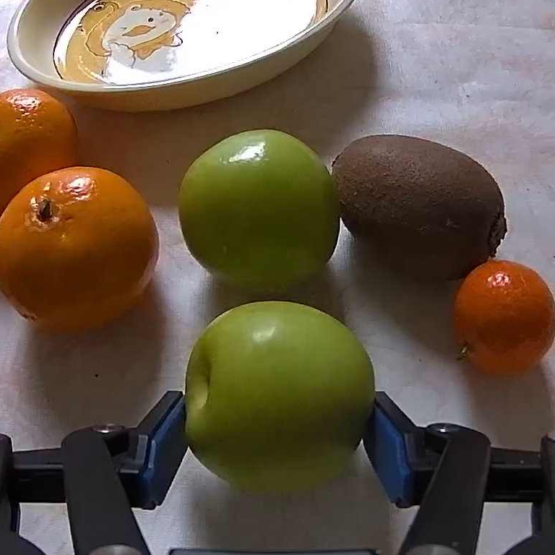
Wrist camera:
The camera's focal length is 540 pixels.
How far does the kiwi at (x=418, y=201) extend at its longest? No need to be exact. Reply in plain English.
It's about 7 cm long.
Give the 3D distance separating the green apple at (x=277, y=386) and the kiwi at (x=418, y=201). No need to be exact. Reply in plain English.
They're about 9 cm apart.
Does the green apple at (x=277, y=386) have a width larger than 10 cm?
no
